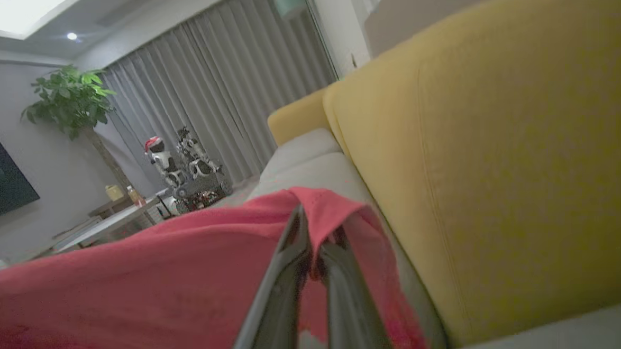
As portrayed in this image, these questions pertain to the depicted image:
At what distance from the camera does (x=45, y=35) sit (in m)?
2.75

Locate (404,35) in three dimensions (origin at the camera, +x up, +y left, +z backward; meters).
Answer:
(0.530, -0.358, -1.018)

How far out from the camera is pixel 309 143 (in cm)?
198.8

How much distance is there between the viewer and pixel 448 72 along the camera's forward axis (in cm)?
27.6

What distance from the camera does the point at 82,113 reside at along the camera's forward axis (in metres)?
2.79

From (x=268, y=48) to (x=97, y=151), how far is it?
2.40 m

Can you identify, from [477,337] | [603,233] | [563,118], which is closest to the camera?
[563,118]

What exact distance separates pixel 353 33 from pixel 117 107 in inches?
135.78

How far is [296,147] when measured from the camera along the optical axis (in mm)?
2035

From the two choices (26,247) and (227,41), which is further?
(227,41)

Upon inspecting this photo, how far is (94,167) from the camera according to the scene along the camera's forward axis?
9.834 feet

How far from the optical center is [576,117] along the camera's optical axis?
26.0 cm

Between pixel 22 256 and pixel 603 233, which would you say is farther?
pixel 22 256

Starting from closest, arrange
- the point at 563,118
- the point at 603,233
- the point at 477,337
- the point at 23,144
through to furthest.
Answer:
1. the point at 563,118
2. the point at 603,233
3. the point at 477,337
4. the point at 23,144

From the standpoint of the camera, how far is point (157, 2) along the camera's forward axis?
3179 mm

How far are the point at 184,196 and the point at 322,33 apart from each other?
2451mm

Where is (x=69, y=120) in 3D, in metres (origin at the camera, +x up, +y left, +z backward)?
(0.576, 2.573, -2.746)

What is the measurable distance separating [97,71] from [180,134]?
136.3 centimetres

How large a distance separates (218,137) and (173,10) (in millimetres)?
1574

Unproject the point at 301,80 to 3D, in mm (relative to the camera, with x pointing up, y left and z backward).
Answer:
(1197, 113, -3421)

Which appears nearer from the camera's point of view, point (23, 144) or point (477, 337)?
point (477, 337)

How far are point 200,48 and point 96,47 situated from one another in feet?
4.38

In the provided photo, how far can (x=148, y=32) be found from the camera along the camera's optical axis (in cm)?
326.8
